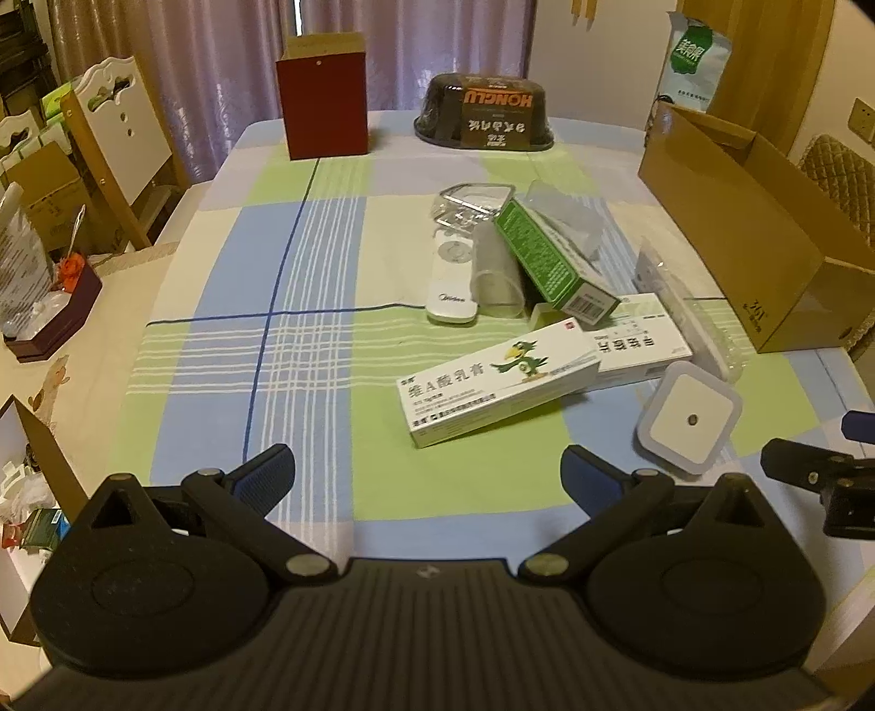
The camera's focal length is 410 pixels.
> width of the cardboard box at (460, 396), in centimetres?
~4 cm
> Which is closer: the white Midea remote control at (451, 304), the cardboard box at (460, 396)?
The cardboard box
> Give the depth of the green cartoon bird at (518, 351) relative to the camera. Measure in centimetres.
~25 cm
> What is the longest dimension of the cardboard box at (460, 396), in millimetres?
~124 mm
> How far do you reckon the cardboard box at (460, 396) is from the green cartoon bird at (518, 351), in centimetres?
~5 cm
